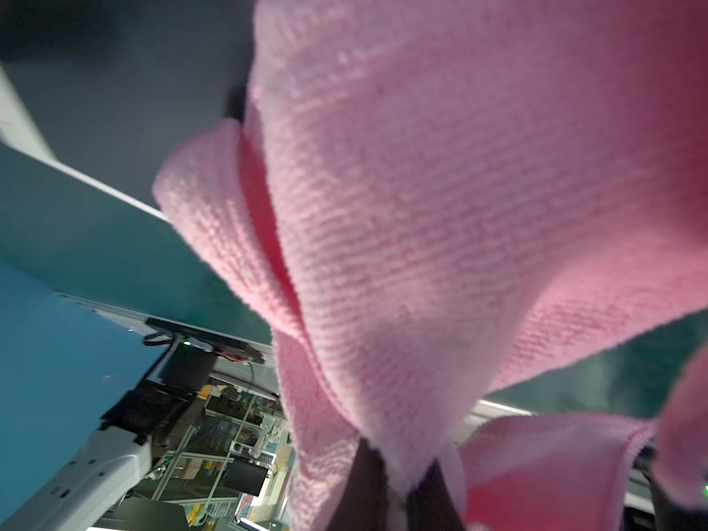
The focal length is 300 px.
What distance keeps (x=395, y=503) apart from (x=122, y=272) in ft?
1.045

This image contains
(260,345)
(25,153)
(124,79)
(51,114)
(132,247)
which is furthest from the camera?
(260,345)

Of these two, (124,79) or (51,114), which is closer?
(124,79)

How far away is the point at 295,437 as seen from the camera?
0.316ft

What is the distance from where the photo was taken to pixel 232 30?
75 mm

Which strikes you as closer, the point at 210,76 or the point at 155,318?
the point at 210,76

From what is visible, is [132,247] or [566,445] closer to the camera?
[566,445]

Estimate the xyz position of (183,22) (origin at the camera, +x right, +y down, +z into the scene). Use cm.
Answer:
(-4.3, -5.7, 7.8)

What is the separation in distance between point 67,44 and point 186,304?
256 mm

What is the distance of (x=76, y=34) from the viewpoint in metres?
0.092

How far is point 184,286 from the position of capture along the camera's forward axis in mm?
269

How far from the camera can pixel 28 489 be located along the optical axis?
58.1cm

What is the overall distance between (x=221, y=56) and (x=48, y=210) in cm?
21.5

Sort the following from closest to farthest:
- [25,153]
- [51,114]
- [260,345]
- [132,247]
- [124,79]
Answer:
[124,79] < [51,114] < [25,153] < [132,247] < [260,345]

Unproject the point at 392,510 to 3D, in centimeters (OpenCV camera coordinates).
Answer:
(0.9, 5.1, 6.8)

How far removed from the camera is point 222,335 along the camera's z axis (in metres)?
0.412

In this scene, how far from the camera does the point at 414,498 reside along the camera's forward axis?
6.5 centimetres

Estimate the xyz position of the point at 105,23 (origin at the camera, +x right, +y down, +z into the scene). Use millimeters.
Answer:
(-68, -62, 86)

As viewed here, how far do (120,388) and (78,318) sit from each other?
0.169 m

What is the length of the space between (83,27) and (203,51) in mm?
38

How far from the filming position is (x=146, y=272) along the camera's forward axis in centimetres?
26.9

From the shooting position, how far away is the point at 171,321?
422mm

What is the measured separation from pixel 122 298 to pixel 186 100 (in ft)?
1.242
